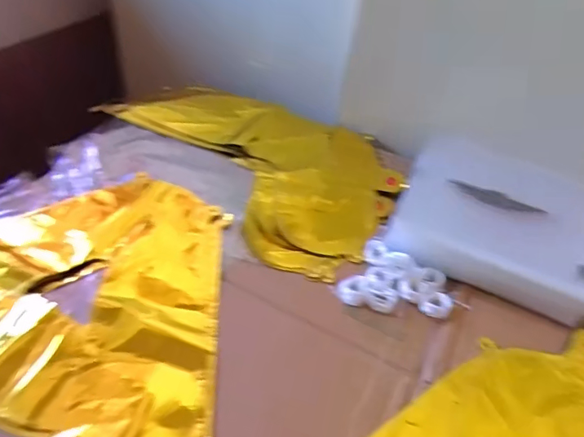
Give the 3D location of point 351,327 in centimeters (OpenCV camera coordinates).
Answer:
(5.6, 10.3, 47.2)

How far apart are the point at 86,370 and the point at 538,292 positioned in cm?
43.6

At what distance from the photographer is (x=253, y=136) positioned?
26.92 inches

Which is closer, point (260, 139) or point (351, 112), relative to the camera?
point (260, 139)

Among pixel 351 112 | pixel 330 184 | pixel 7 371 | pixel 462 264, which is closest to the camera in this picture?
pixel 7 371

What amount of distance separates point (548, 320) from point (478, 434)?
163 mm

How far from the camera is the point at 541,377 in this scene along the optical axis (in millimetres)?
450

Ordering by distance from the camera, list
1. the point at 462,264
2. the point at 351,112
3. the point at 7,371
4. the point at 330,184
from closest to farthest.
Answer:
the point at 7,371, the point at 462,264, the point at 330,184, the point at 351,112

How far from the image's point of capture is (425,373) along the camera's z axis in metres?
0.443

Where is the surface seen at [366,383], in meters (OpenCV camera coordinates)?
(0.065, 0.143, 0.433)

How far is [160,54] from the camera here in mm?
1035

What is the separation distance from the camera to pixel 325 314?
478mm

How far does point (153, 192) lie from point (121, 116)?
21.7cm

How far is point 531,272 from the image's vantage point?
52.0cm

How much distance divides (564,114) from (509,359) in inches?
16.15

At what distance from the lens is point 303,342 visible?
17.93 inches

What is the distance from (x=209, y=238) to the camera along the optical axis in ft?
1.752

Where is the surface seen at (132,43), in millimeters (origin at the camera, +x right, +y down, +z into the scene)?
(-322, -353, 1007)

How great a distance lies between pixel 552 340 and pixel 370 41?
473mm

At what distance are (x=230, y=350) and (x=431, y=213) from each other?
0.925ft

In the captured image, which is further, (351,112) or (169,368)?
(351,112)

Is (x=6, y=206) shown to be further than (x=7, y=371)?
Yes

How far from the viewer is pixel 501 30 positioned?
0.716m
